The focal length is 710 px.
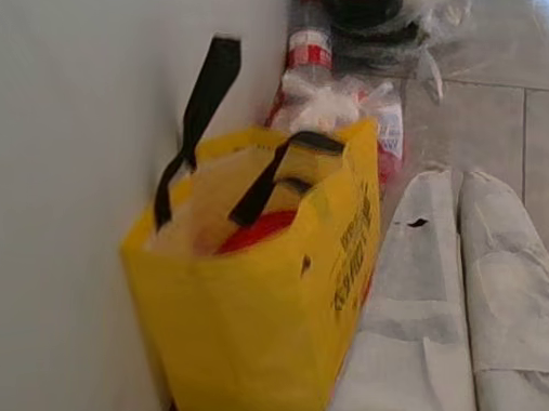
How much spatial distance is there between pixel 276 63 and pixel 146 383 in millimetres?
549

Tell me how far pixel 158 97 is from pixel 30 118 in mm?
196

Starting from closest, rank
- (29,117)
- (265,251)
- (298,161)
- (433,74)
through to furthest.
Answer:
(29,117) → (265,251) → (298,161) → (433,74)

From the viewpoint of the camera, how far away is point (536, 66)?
1141mm

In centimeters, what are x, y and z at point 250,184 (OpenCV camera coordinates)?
(-2.4, -2.2, 77.7)

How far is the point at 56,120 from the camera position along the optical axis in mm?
518

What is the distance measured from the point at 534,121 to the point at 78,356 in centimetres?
77.6

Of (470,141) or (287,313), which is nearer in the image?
(287,313)

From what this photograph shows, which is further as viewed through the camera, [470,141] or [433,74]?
[433,74]

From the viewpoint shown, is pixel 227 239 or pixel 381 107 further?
pixel 381 107

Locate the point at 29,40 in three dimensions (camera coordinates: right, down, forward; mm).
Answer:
(-153, -105, 480)

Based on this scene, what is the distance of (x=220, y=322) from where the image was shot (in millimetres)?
632

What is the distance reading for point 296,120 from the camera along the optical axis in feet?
2.999

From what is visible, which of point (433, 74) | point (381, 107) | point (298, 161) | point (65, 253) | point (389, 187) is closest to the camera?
point (65, 253)

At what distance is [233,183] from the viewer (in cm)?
77.4

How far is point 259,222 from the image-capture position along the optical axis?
0.742 m

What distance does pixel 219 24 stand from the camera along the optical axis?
81.3cm

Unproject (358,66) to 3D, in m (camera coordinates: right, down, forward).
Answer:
(0.142, -0.231, 1.168)

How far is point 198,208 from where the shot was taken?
0.733 meters

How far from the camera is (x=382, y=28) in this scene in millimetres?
1099

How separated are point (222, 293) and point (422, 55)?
669mm

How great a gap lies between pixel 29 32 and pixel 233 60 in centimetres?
21.3

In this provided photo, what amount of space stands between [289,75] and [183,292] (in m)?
0.418
